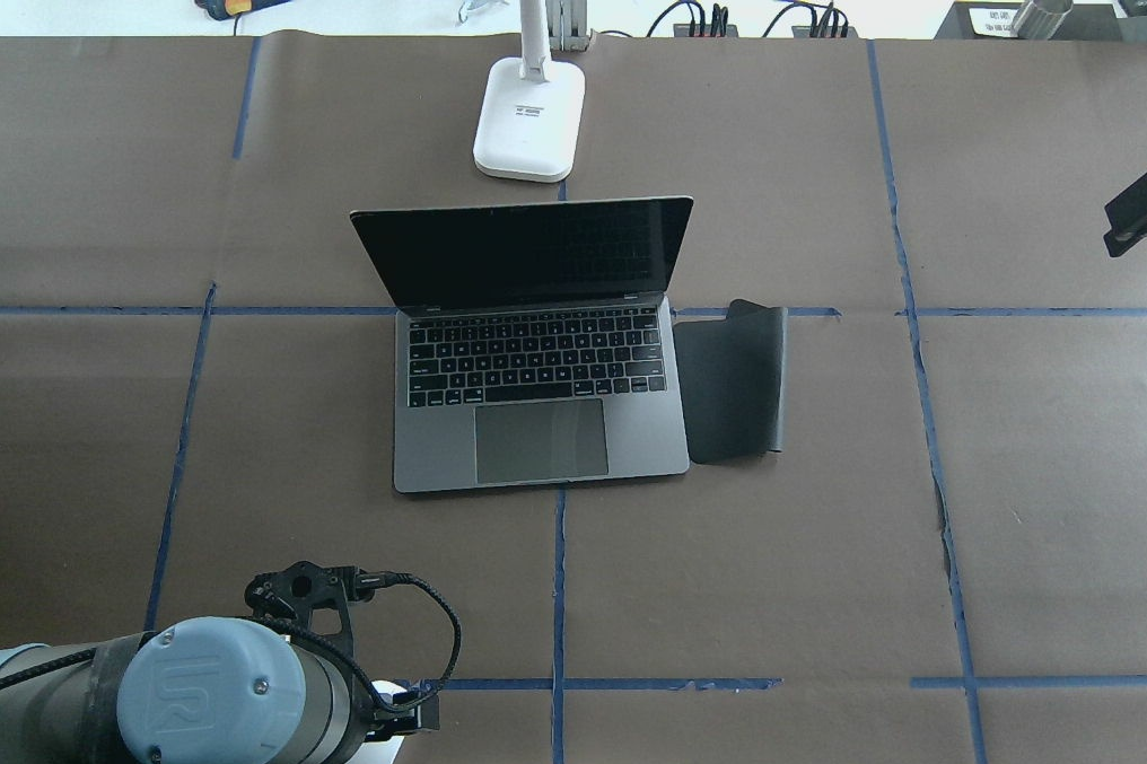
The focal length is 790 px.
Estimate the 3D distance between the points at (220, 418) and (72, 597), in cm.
22.1
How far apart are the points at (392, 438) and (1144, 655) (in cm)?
78.2
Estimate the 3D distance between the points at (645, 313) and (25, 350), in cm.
68.5
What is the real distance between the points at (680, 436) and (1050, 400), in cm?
41.1
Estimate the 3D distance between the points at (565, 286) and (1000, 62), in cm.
65.9
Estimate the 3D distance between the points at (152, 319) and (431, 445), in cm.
36.1
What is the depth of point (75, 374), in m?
0.86
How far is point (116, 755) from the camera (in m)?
0.40
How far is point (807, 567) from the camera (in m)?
0.80
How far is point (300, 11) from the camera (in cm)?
119.4
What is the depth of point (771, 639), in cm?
77.1
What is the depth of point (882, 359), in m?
0.88
